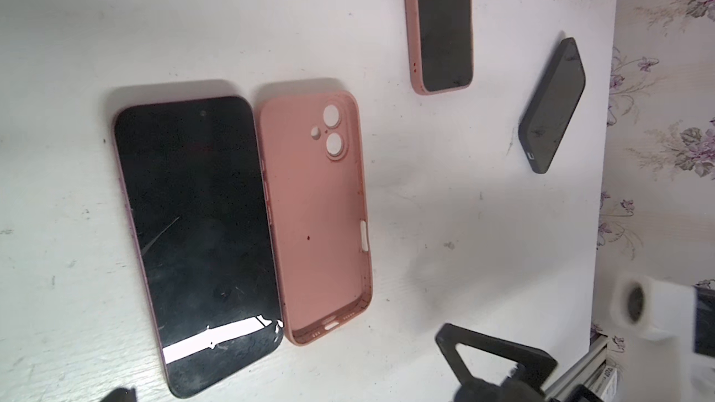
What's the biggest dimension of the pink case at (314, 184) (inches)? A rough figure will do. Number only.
6
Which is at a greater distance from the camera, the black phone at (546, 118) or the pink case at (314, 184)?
black phone
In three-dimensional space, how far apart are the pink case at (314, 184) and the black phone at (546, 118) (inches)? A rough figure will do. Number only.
13
